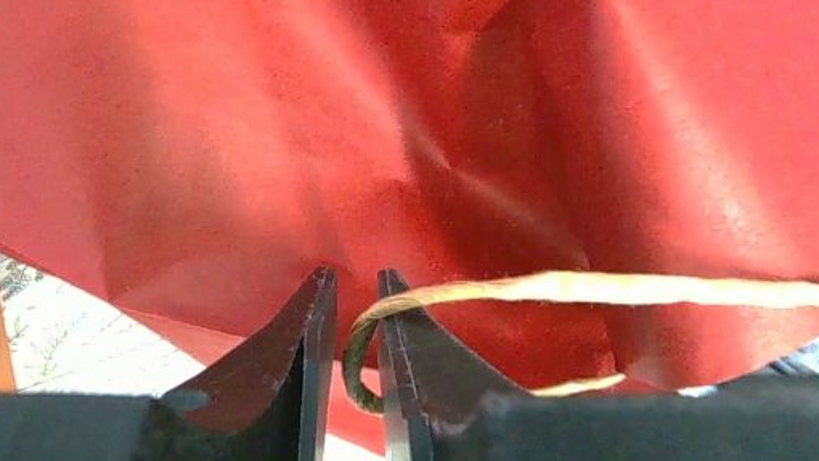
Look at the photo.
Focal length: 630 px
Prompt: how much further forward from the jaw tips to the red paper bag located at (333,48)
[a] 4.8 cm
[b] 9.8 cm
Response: a

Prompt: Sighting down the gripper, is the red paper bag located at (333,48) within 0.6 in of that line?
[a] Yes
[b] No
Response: b

